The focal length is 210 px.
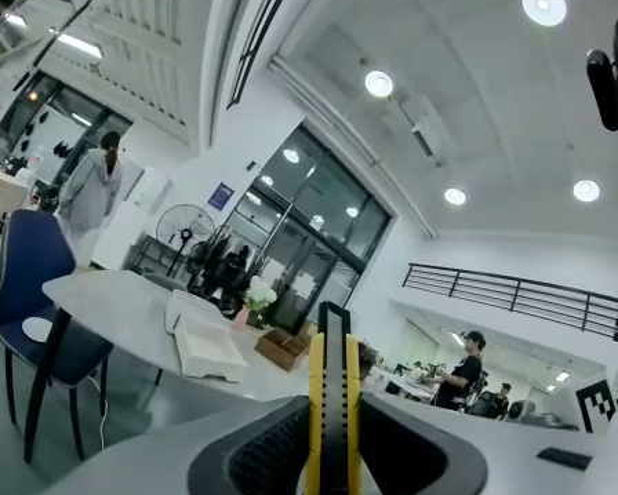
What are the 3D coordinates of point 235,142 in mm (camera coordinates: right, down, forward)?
(-1423, -2058, 3931)

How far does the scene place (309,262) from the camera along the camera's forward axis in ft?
16.173

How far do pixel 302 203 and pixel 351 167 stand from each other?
160.5 cm

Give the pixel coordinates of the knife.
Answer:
(334,447)

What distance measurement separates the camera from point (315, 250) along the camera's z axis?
499.5cm

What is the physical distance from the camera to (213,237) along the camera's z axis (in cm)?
372.7

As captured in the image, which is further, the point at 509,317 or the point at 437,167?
the point at 437,167

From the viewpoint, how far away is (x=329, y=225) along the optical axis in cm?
520.6

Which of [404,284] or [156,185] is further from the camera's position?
[404,284]

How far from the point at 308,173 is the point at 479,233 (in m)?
4.869

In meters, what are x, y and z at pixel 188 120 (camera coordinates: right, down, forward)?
(-1.704, -1.858, 2.685)

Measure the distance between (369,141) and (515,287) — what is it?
15.710 ft

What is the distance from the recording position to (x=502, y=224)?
429.8cm

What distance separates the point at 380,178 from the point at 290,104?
2814 mm

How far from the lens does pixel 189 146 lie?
3.495 meters

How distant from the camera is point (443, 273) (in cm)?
494.4

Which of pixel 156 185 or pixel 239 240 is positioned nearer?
pixel 156 185

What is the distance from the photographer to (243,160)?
13.209 ft
